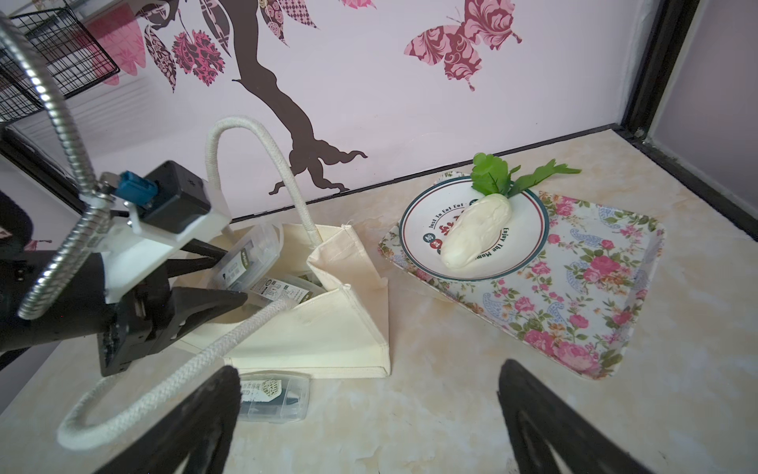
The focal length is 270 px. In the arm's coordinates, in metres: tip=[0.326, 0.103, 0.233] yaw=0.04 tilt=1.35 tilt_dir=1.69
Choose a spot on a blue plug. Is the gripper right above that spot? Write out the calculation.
Blue plug: at (135, 190)
Where the gripper would land: below the picture
Offset right in the picture ≈ -0.122 m
Offset up in the picture ≈ 0.088 m
Picture right, in the arm's axes = (cos(yaw), sin(yaw)) = (cos(0.04), sin(0.04)) = (0.999, 0.040)
Picture up, in the arm's axes = (-sin(yaw), cos(yaw)) = (-0.040, 0.999)
Move = offset right × picture right + offset up × picture up = -0.122 × (0.999, 0.040) + 0.088 × (-0.040, 0.999) = (-0.125, 0.083) m
Goal = tip + move = (0.326, 0.103) + (-0.125, 0.083) = (0.201, 0.186) m
Distance to move = √((-0.125)² + 0.083²) = 0.150 m
Lined up (within 0.02 m)? 0.150 ≥ 0.02, so no
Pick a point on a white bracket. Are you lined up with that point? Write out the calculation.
White bracket: at (164, 242)
Where the gripper would land: below the picture
Offset right in the picture ≈ -0.133 m
Offset up in the picture ≈ 0.084 m
Picture right, in the arm's axes = (cos(yaw), sin(yaw)) = (cos(0.04), sin(0.04)) = (0.999, 0.040)
Picture up, in the arm's axes = (-sin(yaw), cos(yaw)) = (-0.040, 0.999)
Move = offset right × picture right + offset up × picture up = -0.133 × (0.999, 0.040) + 0.084 × (-0.040, 0.999) = (-0.136, 0.079) m
Goal = tip + move = (0.326, 0.103) + (-0.136, 0.079) = (0.190, 0.182) m
Distance to move = √((-0.136)² + 0.079²) = 0.157 m
Lined up (within 0.02 m)? 0.157 ≥ 0.02, so no
